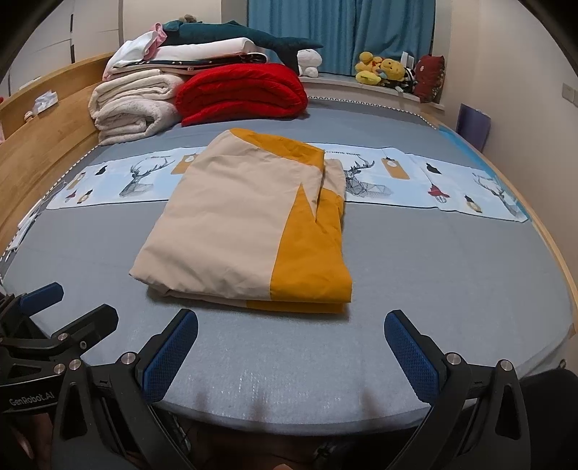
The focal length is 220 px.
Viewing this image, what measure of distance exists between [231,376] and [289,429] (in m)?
0.090

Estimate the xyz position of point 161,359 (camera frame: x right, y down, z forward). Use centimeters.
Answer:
(-5.3, 4.7, 7.2)

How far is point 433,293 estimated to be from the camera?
29.1 centimetres

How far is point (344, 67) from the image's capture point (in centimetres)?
143.7

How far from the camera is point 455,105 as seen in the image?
920 mm

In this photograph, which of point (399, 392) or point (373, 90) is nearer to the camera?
point (399, 392)

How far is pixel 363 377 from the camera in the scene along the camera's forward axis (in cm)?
21.7

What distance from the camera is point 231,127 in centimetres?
78.1

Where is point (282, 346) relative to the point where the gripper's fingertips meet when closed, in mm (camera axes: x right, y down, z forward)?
(-10, 83, 116)

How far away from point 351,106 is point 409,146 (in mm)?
582

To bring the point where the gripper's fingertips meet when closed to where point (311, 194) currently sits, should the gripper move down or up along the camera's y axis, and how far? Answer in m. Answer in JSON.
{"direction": "up", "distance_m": 0.120}

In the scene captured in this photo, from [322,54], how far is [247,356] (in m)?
2.138

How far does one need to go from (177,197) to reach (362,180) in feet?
1.336

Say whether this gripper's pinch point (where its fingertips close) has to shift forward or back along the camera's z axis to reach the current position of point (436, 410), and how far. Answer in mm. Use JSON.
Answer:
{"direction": "back", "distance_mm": 85}

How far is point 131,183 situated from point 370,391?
0.735 metres

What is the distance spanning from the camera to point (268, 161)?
394mm

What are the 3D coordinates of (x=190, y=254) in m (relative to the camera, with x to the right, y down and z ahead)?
(-0.124, 0.012, 0.257)

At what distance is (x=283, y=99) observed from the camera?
76.2cm

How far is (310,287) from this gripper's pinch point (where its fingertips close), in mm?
112

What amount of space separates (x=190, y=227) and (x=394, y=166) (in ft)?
1.840

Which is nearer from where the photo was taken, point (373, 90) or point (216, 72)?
point (216, 72)

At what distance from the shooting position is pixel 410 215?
1.369 ft

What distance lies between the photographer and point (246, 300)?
27.2 cm

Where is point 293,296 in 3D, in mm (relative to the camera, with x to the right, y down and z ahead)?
(3, 56, 241)

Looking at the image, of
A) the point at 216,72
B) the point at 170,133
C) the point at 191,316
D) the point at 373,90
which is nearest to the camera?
the point at 191,316

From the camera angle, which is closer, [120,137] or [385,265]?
[385,265]

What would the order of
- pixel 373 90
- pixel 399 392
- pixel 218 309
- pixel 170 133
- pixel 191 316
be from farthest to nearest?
pixel 373 90 → pixel 170 133 → pixel 218 309 → pixel 399 392 → pixel 191 316
